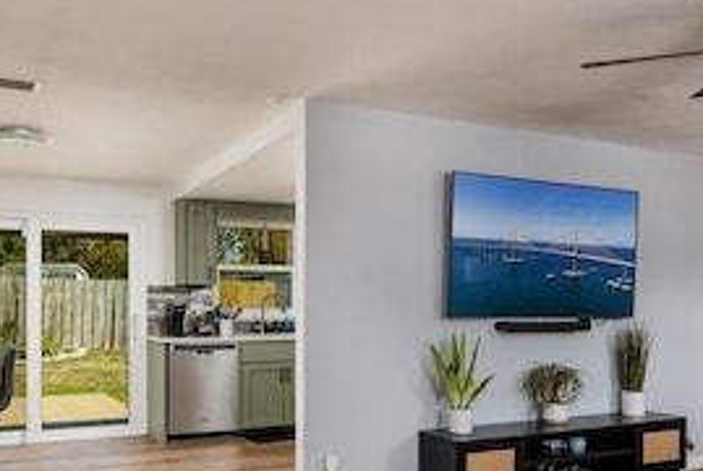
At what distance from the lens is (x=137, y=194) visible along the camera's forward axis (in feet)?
24.5

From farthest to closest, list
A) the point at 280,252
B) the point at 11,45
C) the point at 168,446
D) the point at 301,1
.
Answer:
the point at 280,252 > the point at 168,446 > the point at 11,45 > the point at 301,1

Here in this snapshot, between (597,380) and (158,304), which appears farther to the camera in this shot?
(158,304)

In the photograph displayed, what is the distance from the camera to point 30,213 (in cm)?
704

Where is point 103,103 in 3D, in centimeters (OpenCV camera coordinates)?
(-131, -69, 456)

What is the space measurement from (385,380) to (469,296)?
690mm

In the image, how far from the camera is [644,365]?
5.23 meters

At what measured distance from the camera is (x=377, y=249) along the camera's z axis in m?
4.58

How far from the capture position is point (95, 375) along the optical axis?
729 centimetres

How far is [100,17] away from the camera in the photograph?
323 cm

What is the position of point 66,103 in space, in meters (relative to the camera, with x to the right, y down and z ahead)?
(-1.51, -0.69, 4.58)

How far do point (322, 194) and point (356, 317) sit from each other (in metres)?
0.68

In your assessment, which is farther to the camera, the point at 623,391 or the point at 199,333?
the point at 199,333

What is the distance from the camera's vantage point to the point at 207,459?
19.8 ft

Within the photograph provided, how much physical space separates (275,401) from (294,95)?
140 inches

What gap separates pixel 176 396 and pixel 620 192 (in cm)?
390

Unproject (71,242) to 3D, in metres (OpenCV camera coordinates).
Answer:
(-2.39, 0.08, 7.27)

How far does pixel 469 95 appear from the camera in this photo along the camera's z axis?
4.28 meters

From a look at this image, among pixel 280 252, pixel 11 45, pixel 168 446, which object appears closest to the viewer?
pixel 11 45

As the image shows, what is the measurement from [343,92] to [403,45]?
831mm

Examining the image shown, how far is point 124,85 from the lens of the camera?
4195 millimetres

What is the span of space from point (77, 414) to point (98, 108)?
11.4 ft
